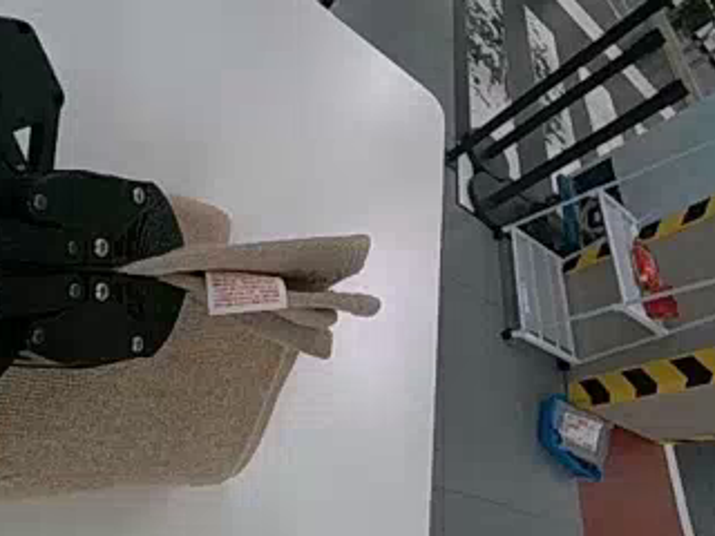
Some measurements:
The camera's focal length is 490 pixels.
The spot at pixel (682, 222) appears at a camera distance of 205cm.
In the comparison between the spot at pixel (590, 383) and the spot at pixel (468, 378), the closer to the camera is the spot at pixel (468, 378).
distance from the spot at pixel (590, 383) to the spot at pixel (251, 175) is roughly 206cm
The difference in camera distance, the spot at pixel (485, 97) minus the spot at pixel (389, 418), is 239cm.
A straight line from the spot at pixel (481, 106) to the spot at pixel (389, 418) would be 262cm long.
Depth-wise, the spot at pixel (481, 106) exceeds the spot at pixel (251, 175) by 229cm.
